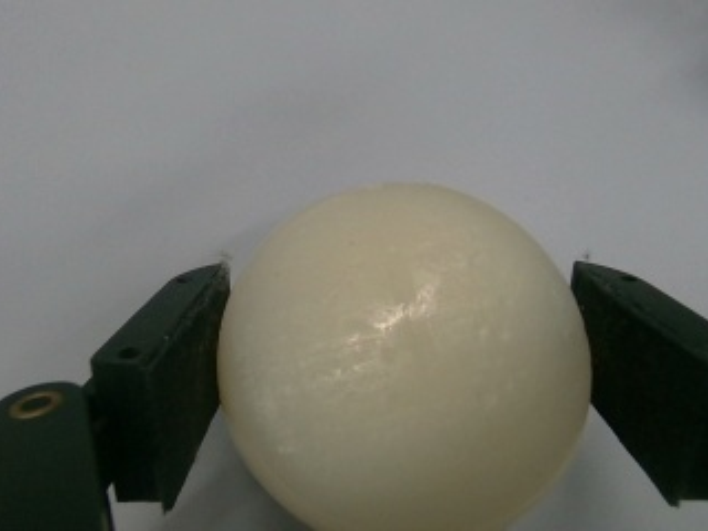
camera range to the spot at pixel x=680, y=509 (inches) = 4.0
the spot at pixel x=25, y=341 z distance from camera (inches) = 4.4
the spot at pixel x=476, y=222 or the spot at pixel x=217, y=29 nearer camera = spot at pixel x=476, y=222
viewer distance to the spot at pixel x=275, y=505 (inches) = 3.9
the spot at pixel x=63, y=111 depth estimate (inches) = 5.7
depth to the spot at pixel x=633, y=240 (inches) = 5.2
